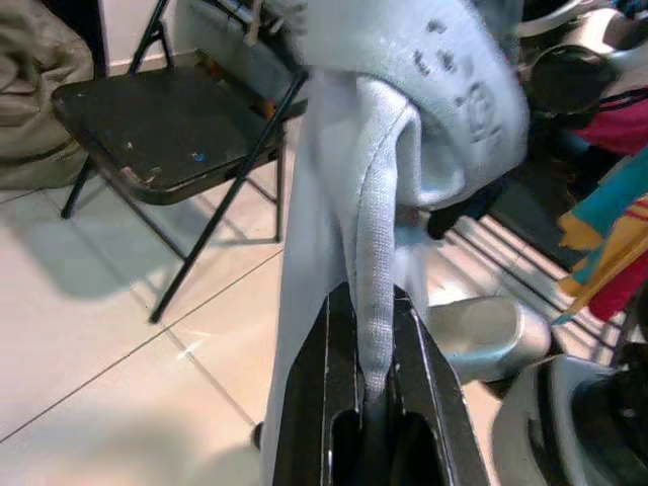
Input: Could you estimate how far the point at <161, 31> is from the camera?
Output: 94.9 centimetres
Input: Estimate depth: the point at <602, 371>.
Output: 28.3 centimetres
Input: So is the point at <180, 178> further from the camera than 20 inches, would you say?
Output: yes
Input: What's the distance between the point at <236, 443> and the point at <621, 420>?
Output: 79.0 centimetres
